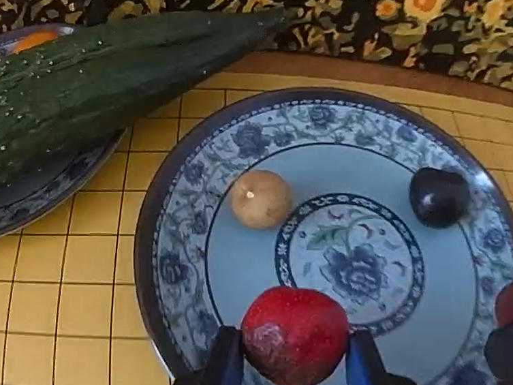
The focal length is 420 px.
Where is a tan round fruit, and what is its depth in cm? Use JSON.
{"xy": [259, 198], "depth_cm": 15.9}
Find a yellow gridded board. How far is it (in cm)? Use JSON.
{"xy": [1, 326], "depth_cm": 13.9}
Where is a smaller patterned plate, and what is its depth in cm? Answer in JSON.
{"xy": [49, 204], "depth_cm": 14.9}
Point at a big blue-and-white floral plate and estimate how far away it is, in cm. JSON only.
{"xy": [186, 244], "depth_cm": 16.2}
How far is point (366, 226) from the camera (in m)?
0.187
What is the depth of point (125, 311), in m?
0.154
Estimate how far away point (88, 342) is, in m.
0.145
